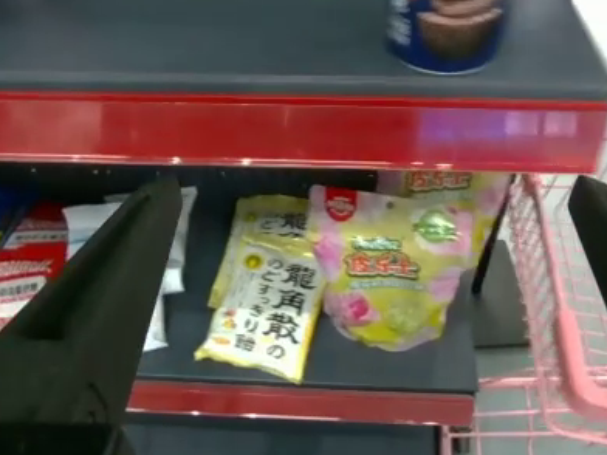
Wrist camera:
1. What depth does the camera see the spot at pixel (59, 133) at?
0.291m
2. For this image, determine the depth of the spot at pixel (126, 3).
0.349m
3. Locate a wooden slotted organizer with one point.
This photo doesn't show any wooden slotted organizer.
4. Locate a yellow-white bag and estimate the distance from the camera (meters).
(267, 310), 0.628m
